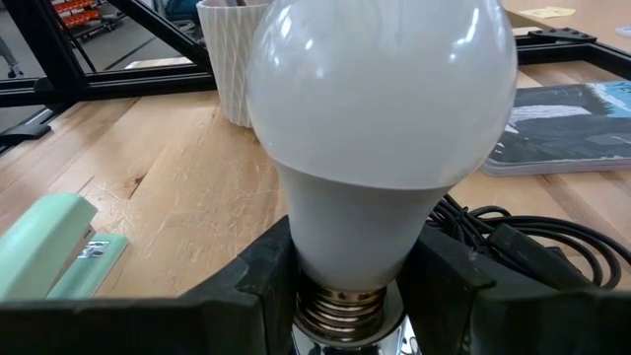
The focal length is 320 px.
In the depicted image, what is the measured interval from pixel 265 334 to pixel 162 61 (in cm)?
63.8

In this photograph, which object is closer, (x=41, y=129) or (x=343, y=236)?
(x=343, y=236)

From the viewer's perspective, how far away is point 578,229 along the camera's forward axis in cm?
17.9

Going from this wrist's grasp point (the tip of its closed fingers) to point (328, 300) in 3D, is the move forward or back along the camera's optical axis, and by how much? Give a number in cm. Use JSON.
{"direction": "back", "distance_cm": 2.3}

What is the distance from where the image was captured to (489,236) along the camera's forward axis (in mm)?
170

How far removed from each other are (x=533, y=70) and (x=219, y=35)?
1.286 feet

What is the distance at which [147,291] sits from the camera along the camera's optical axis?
18.8 cm

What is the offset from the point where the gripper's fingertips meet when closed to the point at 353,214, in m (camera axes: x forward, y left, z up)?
(-0.047, 0.003, 0.011)

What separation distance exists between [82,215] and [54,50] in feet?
1.15

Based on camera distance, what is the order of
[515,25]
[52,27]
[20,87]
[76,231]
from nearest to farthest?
[76,231] → [52,27] → [20,87] → [515,25]

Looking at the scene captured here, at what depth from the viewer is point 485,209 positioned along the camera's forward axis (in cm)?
20.4

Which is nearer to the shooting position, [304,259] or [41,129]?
[304,259]

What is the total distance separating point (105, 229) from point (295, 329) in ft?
0.67

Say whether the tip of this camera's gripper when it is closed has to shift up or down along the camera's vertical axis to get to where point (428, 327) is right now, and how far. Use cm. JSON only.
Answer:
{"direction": "down", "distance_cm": 1.9}

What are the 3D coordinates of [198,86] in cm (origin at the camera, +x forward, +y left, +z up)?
(44.7, 16.4, 12.6)

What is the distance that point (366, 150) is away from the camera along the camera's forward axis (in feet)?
0.17

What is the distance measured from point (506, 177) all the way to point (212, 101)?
34.7cm

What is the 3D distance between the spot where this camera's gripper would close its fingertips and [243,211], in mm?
145

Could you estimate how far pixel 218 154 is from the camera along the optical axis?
0.31 m

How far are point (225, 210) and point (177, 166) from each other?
8.9 cm

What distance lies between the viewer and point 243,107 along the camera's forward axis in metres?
0.33

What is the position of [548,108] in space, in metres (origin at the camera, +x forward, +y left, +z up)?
(0.314, -0.231, 0.067)

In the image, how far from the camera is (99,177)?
0.954 ft

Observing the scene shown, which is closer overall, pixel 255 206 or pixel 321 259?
pixel 321 259

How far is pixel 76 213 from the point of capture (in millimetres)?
184

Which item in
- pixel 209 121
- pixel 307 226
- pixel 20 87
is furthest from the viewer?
pixel 20 87

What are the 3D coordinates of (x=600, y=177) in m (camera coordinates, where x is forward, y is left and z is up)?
(0.239, -0.216, -0.001)
